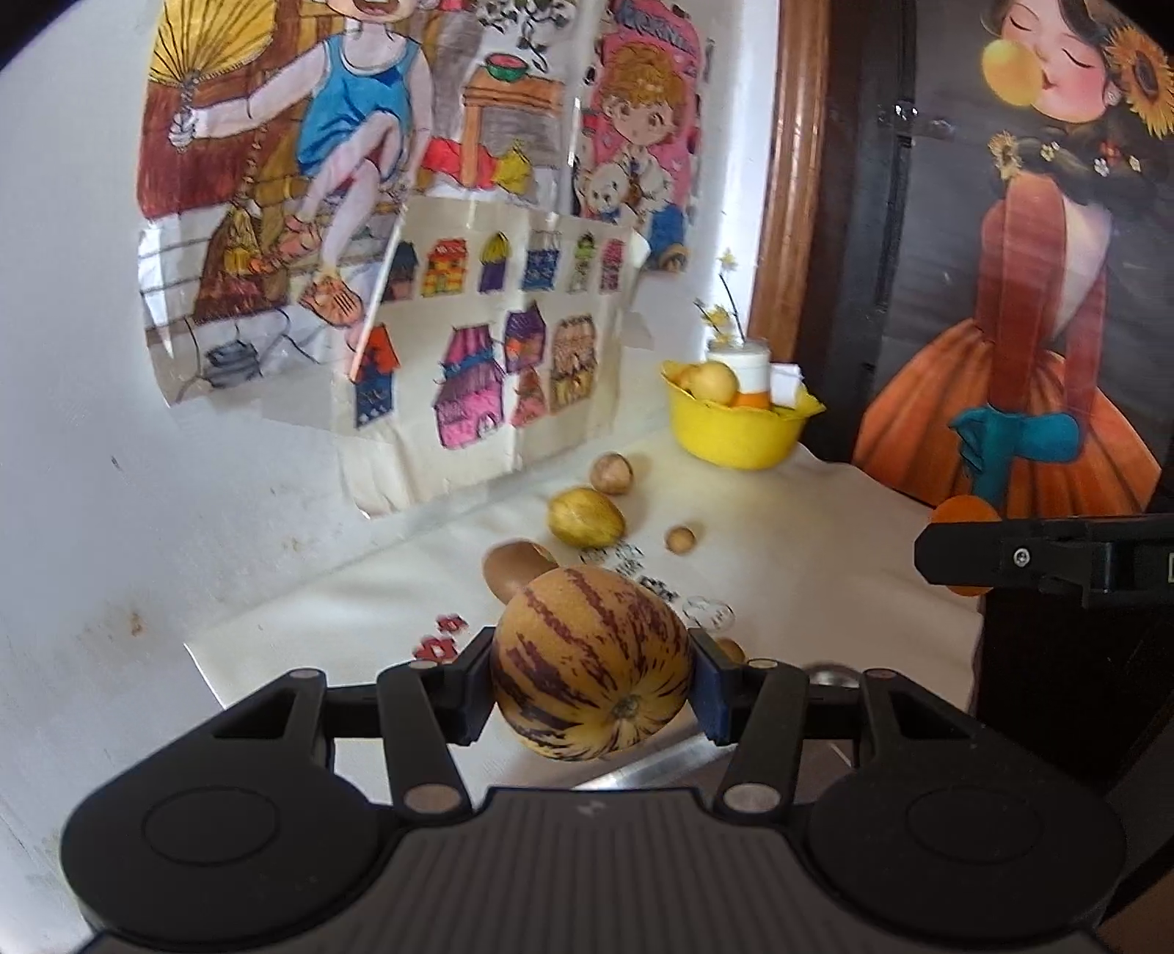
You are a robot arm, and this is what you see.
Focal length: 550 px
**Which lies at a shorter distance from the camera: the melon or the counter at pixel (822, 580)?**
The melon.

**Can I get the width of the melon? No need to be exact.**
46 millimeters.

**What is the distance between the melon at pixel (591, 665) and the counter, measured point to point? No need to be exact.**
438 millimeters.

